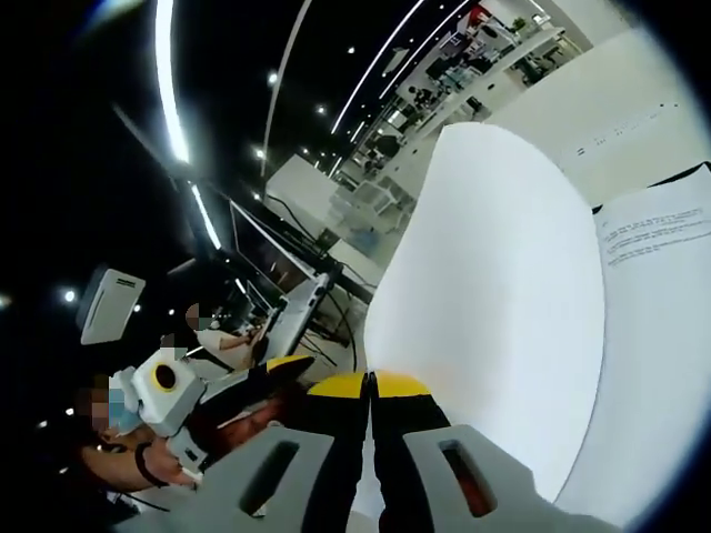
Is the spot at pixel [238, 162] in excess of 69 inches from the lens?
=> yes
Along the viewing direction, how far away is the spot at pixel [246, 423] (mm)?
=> Close to 170 millimetres.
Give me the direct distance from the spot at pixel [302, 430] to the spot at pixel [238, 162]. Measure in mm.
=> I'd say 4226 millimetres.
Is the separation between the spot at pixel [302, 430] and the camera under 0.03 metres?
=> no
